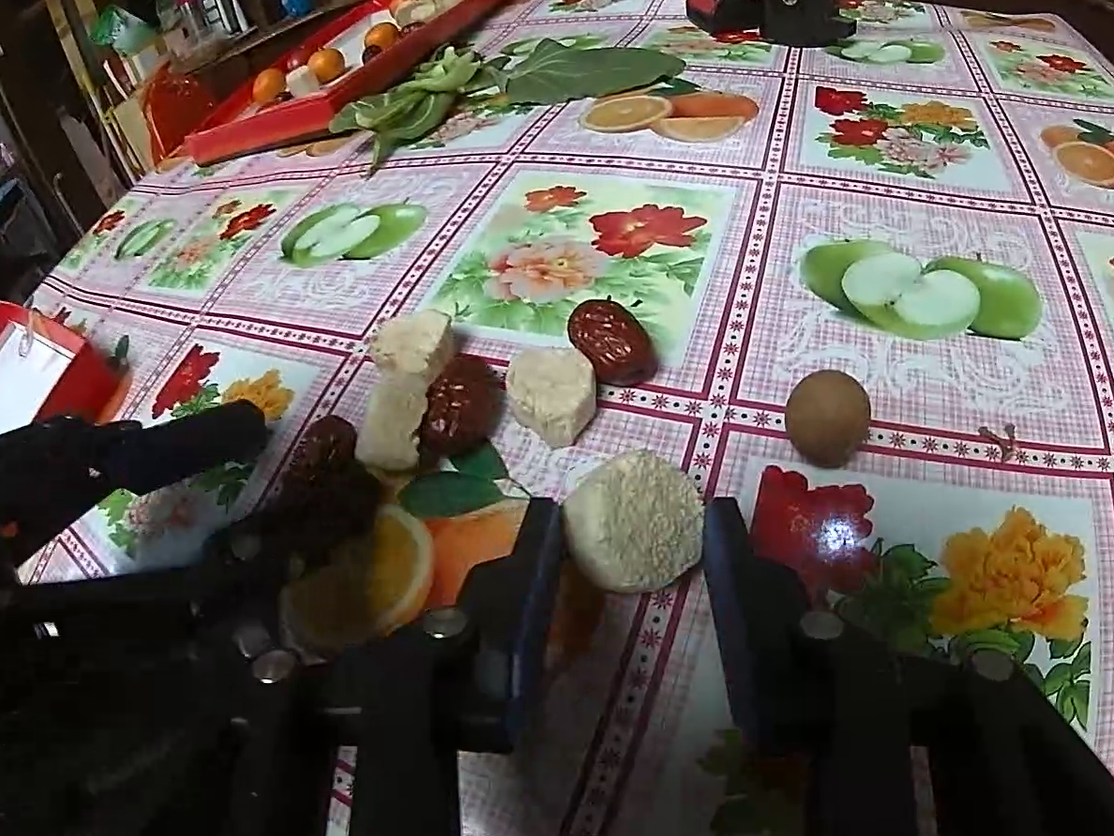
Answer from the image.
> Destination is the brown round fruit at <830, 402>. Moving the red tray at <236, 128> there: closer to the camera or farther from the camera?
closer
> relative to the red tray at <236, 128>, is the date at <606, 331> left or right in the picture?
right
> vertically in the picture, does the brown round fruit at <830, 402> go down or up to reach the red tray at <236, 128>?
up
> Which horizontal direction must the brown round fruit at <830, 402> itself travel to be centred in the picture?
left
